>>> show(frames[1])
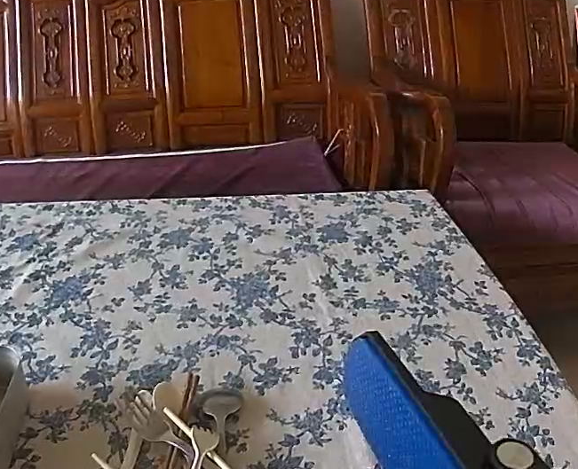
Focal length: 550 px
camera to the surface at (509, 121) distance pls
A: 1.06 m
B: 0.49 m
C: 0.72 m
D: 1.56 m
D

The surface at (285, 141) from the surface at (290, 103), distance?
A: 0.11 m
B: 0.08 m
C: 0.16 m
A

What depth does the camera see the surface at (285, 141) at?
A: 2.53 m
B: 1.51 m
B

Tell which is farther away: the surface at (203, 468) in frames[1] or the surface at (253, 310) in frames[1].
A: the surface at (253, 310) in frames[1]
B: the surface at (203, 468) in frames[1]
A

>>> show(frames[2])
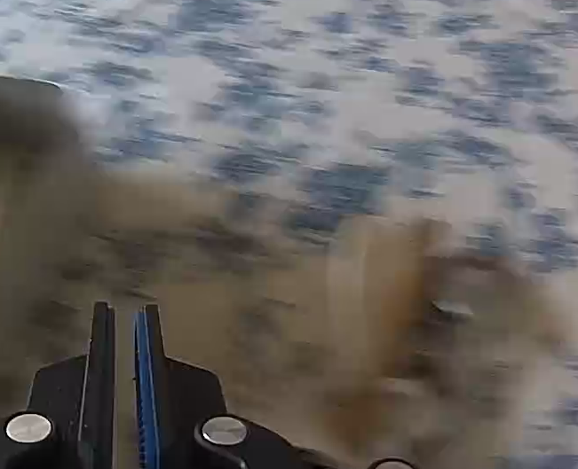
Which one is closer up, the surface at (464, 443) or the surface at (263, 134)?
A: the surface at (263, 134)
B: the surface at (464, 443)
B

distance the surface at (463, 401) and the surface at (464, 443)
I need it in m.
0.02 m.

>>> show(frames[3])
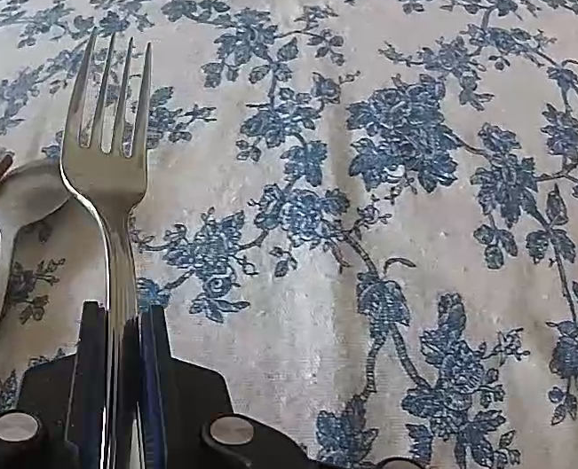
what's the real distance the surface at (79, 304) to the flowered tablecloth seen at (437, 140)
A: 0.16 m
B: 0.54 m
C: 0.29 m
A

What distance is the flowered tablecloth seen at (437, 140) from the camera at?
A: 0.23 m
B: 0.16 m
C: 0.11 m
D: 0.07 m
A

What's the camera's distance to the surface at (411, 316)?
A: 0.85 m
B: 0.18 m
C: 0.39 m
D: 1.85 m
B

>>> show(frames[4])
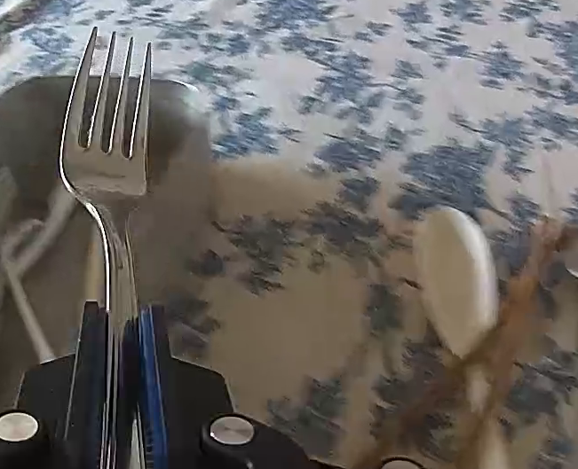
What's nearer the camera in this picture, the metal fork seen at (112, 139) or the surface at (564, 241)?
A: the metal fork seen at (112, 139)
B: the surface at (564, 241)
A

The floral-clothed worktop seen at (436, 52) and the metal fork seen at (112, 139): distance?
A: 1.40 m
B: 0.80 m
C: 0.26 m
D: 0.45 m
C

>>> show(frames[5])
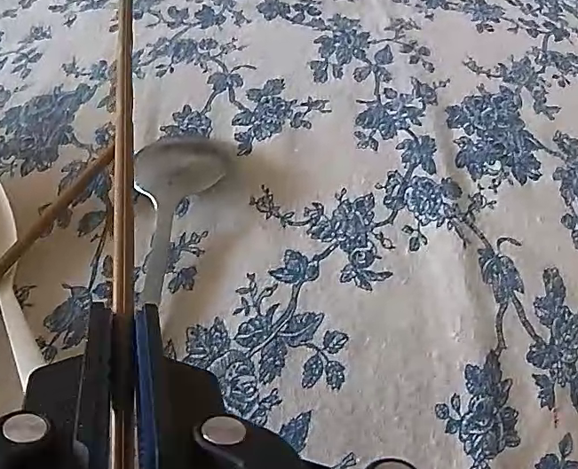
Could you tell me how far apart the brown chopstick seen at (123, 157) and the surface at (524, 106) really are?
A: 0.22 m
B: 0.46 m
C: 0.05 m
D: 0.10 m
A

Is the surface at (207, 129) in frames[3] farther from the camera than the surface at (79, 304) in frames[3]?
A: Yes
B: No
A

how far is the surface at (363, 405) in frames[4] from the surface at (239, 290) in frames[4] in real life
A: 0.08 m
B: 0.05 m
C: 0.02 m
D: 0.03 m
A

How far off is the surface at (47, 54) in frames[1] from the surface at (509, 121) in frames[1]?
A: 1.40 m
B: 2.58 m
A

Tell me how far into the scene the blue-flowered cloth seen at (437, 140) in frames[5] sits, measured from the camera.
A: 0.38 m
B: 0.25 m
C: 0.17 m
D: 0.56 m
B

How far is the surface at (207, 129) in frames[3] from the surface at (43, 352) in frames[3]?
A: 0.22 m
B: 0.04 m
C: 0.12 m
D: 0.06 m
C

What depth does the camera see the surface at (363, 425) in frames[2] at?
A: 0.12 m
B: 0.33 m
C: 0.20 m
C

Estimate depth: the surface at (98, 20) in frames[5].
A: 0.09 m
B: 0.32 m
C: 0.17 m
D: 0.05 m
B

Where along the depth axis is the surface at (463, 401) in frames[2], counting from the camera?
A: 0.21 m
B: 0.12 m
A

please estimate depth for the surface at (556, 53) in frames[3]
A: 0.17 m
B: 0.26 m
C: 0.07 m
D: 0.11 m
B

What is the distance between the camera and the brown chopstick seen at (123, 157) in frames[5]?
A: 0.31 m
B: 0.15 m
B

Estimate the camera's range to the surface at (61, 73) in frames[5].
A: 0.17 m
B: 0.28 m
B

